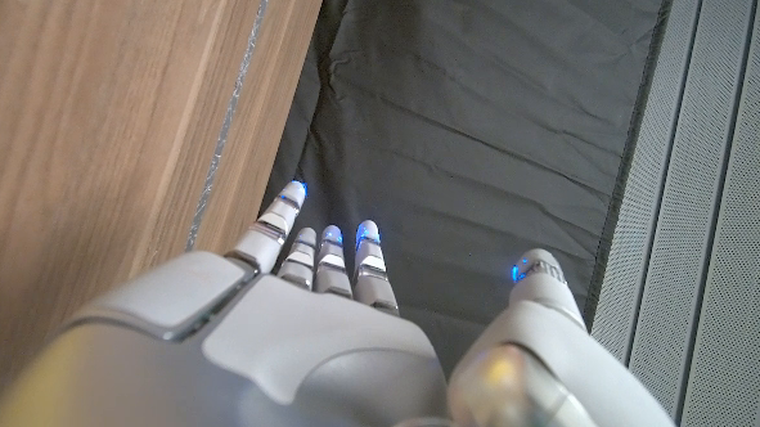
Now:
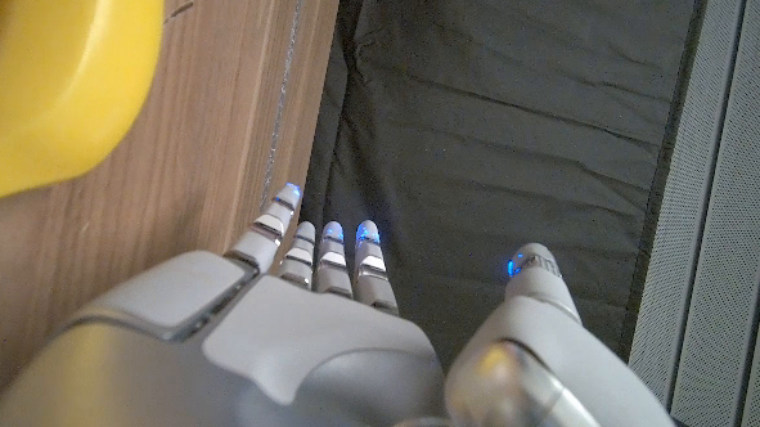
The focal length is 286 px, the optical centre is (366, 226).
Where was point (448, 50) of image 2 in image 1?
[422, 80]
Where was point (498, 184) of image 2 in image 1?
[461, 216]
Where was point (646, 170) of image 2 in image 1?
[597, 217]
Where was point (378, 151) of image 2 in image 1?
[345, 169]
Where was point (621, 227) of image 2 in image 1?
[573, 269]
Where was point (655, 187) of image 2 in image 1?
[605, 233]
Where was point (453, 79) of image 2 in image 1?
[425, 108]
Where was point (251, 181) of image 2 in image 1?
[182, 188]
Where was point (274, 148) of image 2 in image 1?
[220, 154]
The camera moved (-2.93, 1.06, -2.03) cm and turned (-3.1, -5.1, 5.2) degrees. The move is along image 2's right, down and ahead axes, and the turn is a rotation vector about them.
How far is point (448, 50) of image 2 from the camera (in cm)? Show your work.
Same point in image 1: (422, 80)
Lens distortion: small, but non-square pixels can throw off triangulation
Depth by eye ~ 62.4 cm
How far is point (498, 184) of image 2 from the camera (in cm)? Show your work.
Same point in image 1: (461, 216)
Lens distortion: small
Corrected for the turn = (461, 216) rotated by (3.1, 5.1, -5.2) degrees = (489, 190)
Disparity in x = 489 - 498 = -9 px, too small to triangulate
Depth by eye ~ 64.1 cm
